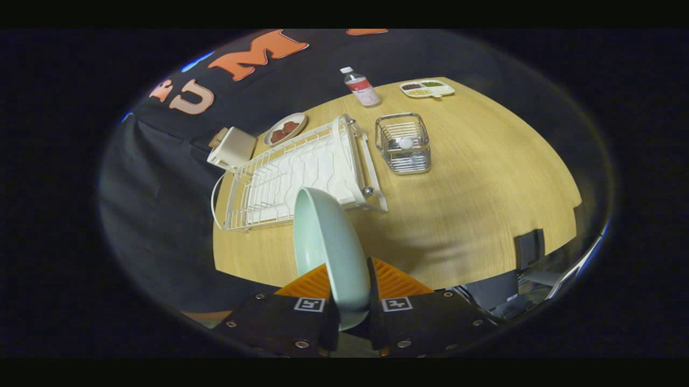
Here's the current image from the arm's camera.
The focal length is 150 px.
distance camera to the pale green plate at (329, 244)	9 centimetres.
estimated depth of the surface at (273, 133)	53 centimetres.
depth reading for the surface at (415, 215)	25 centimetres.
